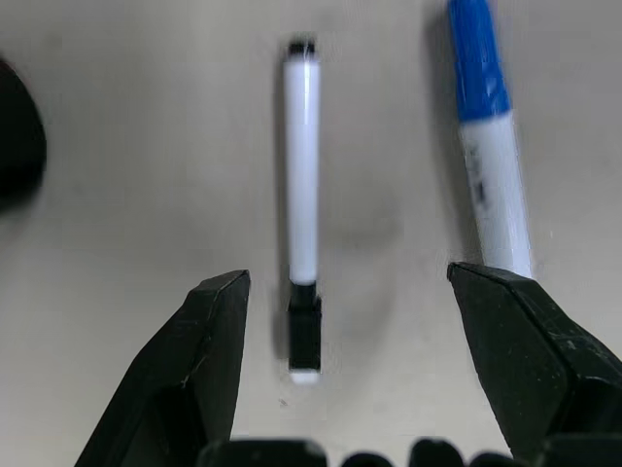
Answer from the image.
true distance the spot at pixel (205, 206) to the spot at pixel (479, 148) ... 4 inches.
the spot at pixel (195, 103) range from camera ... 5 inches.
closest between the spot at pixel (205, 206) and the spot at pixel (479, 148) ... The spot at pixel (479, 148).
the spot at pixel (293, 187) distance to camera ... 5 inches.
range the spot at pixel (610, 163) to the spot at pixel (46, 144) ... 8 inches.
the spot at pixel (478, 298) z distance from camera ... 4 inches.
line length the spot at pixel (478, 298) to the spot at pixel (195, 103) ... 4 inches.
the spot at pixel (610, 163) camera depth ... 5 inches.
